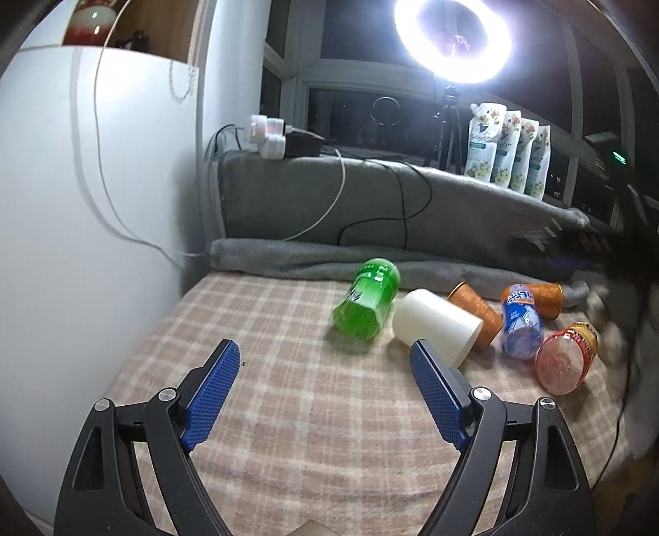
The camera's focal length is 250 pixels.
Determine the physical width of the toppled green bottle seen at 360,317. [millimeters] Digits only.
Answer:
56
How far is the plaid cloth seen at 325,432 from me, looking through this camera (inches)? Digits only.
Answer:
7.6
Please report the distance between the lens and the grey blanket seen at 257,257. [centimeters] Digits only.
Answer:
40.9
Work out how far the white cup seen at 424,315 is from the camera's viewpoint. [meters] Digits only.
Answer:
0.261
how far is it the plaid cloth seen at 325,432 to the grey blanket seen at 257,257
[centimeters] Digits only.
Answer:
29.5
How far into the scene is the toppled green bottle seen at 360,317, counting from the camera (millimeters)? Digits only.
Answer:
290
